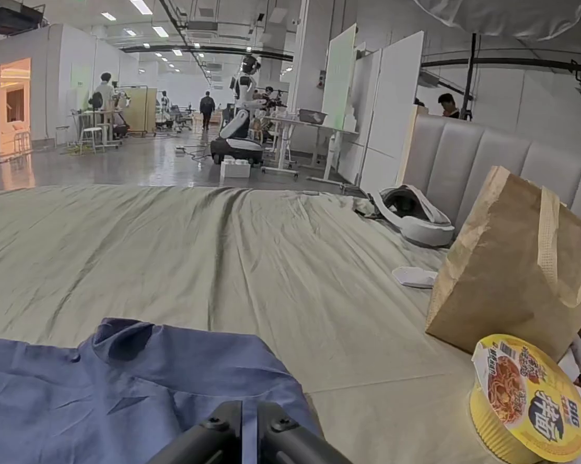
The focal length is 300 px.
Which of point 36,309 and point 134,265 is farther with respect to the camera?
point 134,265

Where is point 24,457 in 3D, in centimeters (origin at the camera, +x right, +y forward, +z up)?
(-20.4, 11.5, -16.8)

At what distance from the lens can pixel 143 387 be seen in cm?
20.6

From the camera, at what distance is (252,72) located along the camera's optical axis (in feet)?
12.203

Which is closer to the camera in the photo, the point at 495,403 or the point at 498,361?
the point at 495,403

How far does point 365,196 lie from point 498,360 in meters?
3.316

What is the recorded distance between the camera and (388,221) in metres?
0.844

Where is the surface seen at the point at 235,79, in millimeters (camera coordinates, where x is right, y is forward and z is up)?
(-669, 3721, 2109)

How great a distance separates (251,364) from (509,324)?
336 millimetres

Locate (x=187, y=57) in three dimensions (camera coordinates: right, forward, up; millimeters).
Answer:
(-2160, 5861, 4096)

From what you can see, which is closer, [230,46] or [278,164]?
[278,164]

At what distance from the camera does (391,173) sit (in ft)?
8.846

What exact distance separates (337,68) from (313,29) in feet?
6.792

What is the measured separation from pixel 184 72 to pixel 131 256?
697.2 centimetres

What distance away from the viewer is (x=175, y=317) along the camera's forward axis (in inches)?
12.75

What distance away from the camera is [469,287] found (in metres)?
0.332

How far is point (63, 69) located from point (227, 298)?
746.8 cm

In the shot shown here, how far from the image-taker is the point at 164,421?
0.181 meters

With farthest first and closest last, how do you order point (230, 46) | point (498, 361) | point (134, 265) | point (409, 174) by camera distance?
point (230, 46) → point (409, 174) → point (134, 265) → point (498, 361)

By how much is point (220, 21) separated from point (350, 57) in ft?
14.554

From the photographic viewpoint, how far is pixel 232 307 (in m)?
0.363

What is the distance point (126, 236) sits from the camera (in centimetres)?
50.2

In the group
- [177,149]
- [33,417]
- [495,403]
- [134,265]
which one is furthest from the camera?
[177,149]
